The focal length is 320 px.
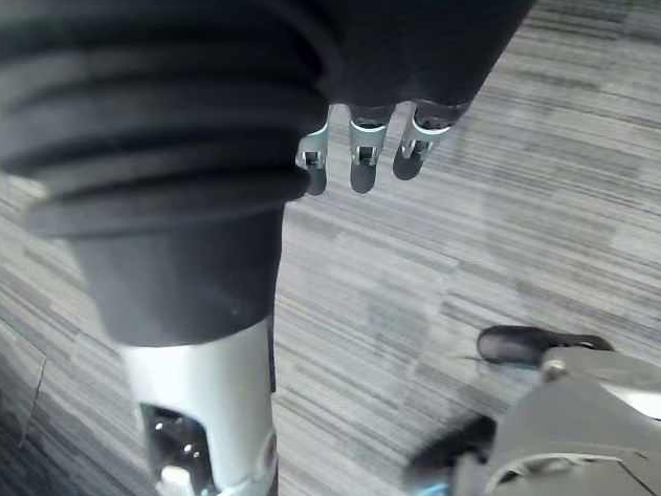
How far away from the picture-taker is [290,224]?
0.622 metres

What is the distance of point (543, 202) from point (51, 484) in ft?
4.514

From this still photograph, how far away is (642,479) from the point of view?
0.503 ft

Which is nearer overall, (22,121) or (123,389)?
(22,121)

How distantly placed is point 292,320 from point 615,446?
499mm

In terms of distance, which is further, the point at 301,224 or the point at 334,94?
the point at 301,224

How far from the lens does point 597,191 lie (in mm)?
464

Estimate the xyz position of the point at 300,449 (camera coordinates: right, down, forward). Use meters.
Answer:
(-0.060, 0.394, 0.602)

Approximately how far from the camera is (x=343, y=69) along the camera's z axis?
66 mm

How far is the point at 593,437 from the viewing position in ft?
0.607

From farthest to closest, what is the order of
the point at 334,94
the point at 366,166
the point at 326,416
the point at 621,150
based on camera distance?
the point at 326,416, the point at 621,150, the point at 366,166, the point at 334,94

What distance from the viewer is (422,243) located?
543 millimetres

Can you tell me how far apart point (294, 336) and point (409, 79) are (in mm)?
583

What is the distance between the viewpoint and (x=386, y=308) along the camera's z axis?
55.8 centimetres

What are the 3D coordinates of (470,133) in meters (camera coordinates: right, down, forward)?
(0.224, -0.182, 0.518)

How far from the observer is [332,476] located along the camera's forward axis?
58.0 centimetres

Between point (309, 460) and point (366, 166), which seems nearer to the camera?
point (366, 166)

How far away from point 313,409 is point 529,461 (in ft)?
1.541

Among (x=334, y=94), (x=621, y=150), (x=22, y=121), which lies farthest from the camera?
(x=621, y=150)

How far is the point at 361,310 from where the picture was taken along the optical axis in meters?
0.572

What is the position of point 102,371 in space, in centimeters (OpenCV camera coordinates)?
(-58.3, 31.5, 77.6)

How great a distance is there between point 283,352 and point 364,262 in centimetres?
24.3

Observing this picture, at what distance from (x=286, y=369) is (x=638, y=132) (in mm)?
676
